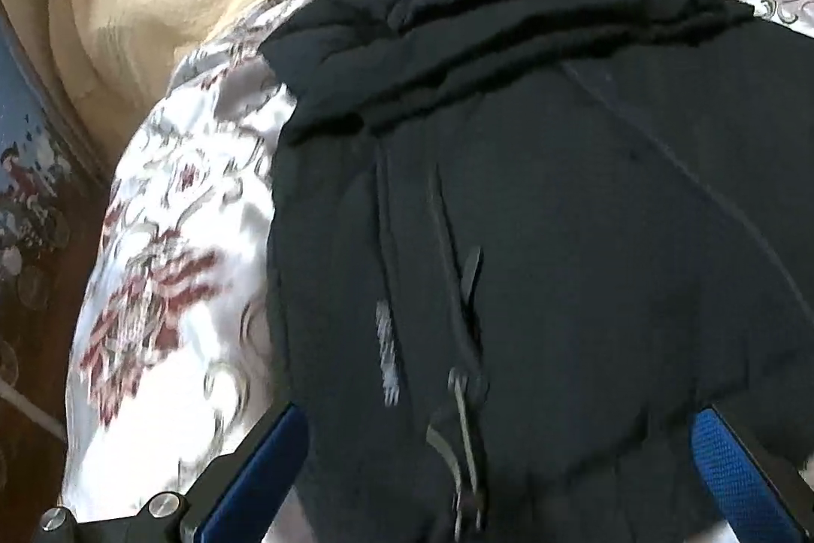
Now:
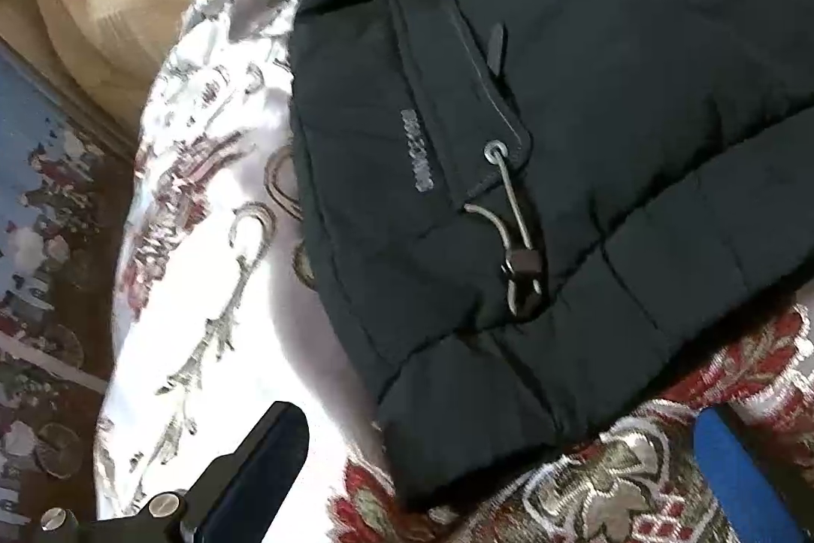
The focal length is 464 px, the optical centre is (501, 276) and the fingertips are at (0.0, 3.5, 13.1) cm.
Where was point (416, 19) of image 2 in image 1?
[399, 194]
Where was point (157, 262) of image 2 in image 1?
[126, 370]
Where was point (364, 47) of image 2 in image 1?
[346, 209]
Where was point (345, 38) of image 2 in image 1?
[328, 194]
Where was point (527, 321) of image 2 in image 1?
out of view
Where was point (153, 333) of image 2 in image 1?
[121, 451]
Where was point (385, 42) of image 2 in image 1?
[367, 214]
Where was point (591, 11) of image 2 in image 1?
[566, 264]
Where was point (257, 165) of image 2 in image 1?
[233, 313]
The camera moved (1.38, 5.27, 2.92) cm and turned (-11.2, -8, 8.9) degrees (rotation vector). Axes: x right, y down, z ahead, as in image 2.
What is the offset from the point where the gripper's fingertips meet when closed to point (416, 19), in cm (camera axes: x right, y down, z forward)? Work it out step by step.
Match in image 1: (399, 194)
Lens distortion: too large to triangulate
Depth ~ 20.8 cm
Right of the camera ~ -4.3 cm
Down from the camera ~ -13.1 cm
From the fingertips = (right, down, depth) - fingertips = (-4.3, -13.1, 20.8) - (0.0, 3.5, 13.1) = (-4.3, -16.6, 7.7) cm
Is that point where the fingertips would close? no
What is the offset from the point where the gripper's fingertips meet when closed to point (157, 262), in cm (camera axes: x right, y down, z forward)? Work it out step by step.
Match in image 1: (126, 370)
Lens distortion: too large to triangulate
Depth ~ 22.1 cm
Right of the camera ~ -20.5 cm
Down from the camera ~ -0.8 cm
From the fingertips = (right, down, depth) - fingertips = (-20.5, -0.8, 22.1) - (0.0, 3.5, 13.1) = (-20.5, -4.3, 9.0) cm
Is that point where the fingertips would close? no
